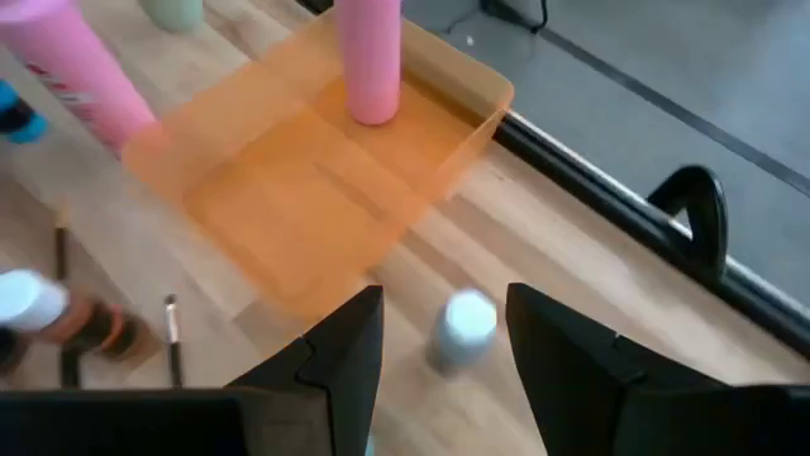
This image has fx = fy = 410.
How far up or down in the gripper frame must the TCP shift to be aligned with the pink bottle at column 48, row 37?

Up by 7.9 cm

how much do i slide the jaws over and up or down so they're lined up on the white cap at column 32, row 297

Left by 20.5 cm; down by 5.0 cm

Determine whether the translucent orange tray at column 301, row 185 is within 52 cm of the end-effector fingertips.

Yes

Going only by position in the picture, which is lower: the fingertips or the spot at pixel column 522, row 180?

The fingertips

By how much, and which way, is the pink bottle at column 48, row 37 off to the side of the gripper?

Left by 24.4 cm

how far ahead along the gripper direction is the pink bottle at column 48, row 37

18.9 cm

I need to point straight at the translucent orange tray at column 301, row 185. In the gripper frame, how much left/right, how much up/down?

Left by 10.8 cm; down by 3.6 cm

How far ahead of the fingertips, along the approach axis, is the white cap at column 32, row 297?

8.5 cm

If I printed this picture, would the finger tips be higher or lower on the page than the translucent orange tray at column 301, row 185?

Lower

